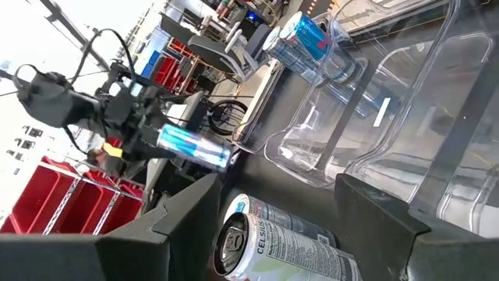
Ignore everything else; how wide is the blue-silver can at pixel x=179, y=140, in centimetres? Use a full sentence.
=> The true width of the blue-silver can at pixel x=179, y=140 is 5.3cm.
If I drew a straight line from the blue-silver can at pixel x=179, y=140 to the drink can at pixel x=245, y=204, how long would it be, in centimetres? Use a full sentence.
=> The 3D distance between the blue-silver can at pixel x=179, y=140 and the drink can at pixel x=245, y=204 comes to 24.9cm.
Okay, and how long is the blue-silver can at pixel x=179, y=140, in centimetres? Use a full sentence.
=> The span of the blue-silver can at pixel x=179, y=140 along its longest direction is 14.2cm.
